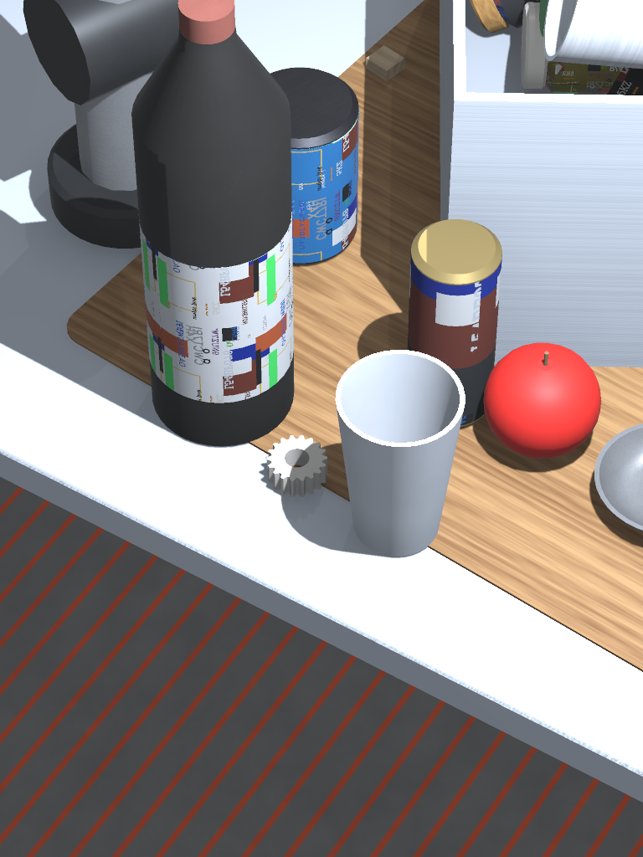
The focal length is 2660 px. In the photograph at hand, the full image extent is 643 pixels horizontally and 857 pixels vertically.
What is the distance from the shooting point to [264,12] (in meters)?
1.886

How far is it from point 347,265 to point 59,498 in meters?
0.251

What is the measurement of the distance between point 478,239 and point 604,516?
7.22 inches

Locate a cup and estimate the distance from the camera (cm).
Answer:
(398,472), 149.2 cm

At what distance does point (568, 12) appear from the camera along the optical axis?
165.9cm

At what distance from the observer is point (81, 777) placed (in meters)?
2.560

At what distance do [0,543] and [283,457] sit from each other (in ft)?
3.933

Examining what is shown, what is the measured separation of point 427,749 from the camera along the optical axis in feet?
8.467

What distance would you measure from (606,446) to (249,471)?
21.5 cm

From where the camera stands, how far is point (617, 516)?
156.0cm

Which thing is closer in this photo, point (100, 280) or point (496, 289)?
point (496, 289)

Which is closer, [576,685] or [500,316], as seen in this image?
[576,685]

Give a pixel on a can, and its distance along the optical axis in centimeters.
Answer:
(456, 303), 154.0 centimeters

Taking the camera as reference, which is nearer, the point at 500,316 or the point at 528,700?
the point at 528,700

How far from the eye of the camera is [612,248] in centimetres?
158.3

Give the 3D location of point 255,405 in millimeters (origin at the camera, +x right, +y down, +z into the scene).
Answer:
(-39, -14, 1599)

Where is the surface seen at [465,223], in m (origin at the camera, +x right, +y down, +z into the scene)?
(0.084, -0.120, 1.555)

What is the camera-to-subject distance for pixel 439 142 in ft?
5.891

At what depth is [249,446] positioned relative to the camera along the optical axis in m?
1.622
